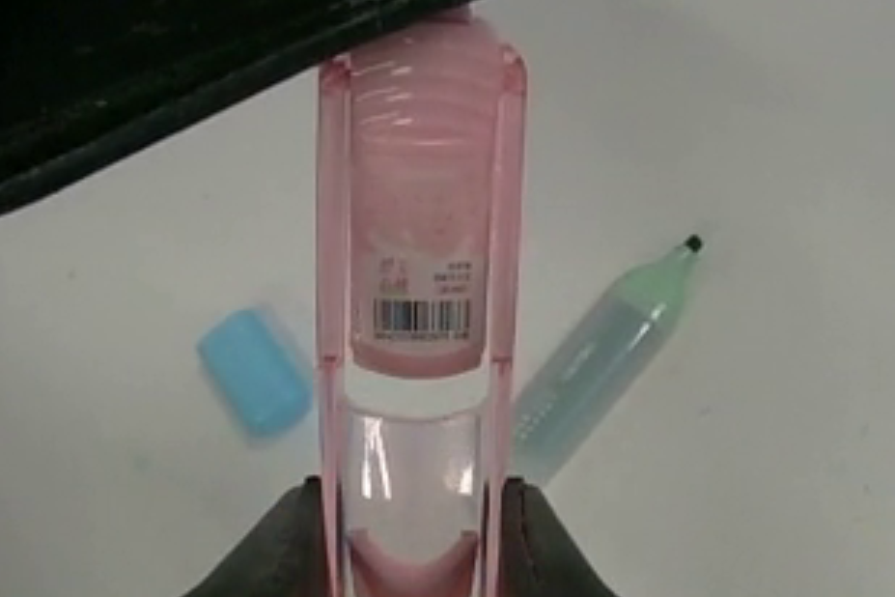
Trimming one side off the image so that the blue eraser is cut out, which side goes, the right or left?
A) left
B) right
A
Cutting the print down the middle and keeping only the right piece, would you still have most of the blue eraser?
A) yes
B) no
B
